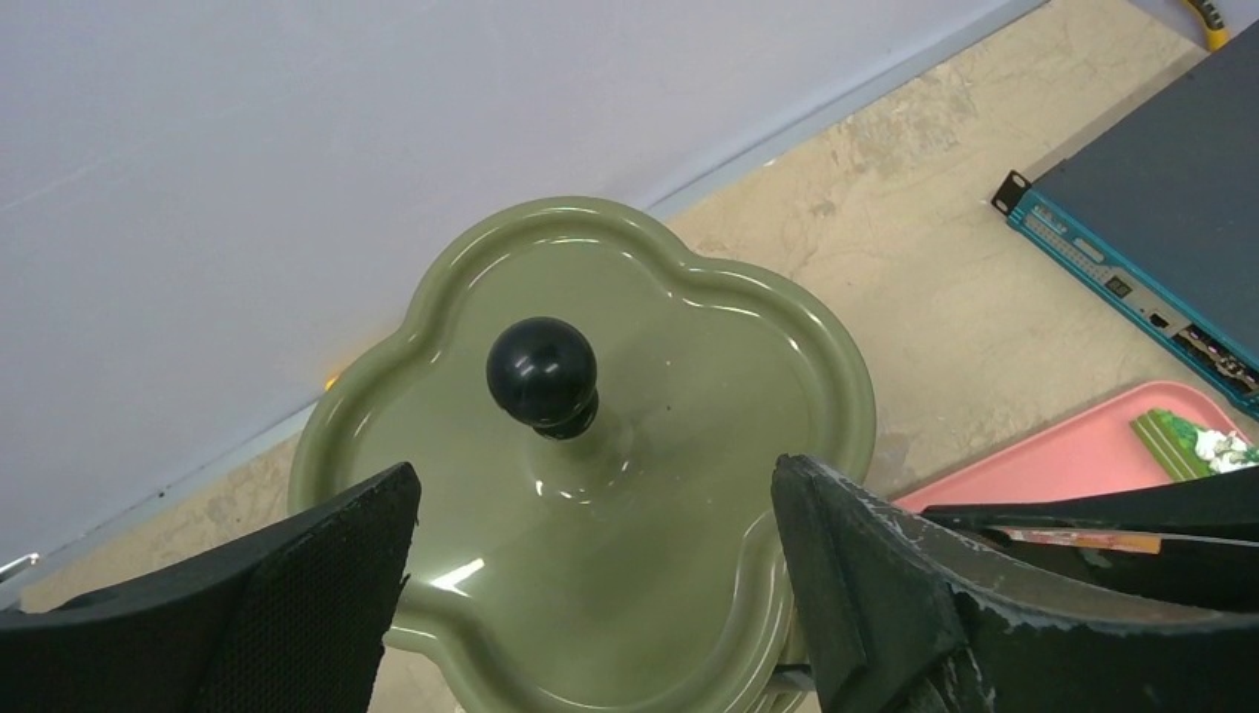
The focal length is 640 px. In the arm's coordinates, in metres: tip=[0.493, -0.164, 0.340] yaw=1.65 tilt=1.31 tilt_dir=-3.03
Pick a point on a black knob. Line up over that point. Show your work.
Black knob: pixel (539, 364)
Spot straight below the gripper: (637, 538)
Error right in the picture ~ -0.019 m
Error up in the picture ~ 0.030 m
Picture right, in the arm's axes = (cos(yaw), sin(yaw)) = (cos(1.65), sin(1.65)) = (-0.079, 0.997)
Picture up, in the arm's axes = (-sin(yaw), cos(yaw)) = (-0.997, -0.079)
Move = error right * picture right + error up * picture up = -0.019 * (-0.079, 0.997) + 0.030 * (-0.997, -0.079) = (-0.028, -0.021) m
Goal = tip + move = (0.493, -0.164) + (-0.028, -0.021) = (0.465, -0.185) m
Length of the move = sqrt((-0.028)**2 + (-0.021)**2) = 0.035 m
Lined up before moving (within 0.02 m)? 0.035 >= 0.02, so no
